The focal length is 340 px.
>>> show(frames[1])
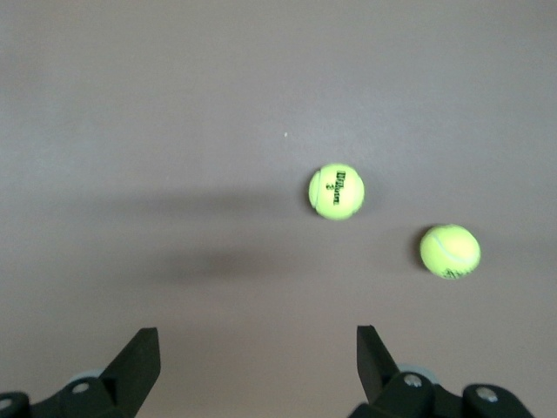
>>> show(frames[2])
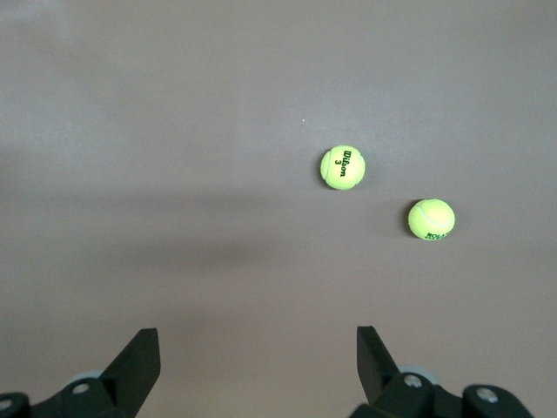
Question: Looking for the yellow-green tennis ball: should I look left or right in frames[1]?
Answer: right

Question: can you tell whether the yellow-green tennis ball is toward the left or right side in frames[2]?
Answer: right

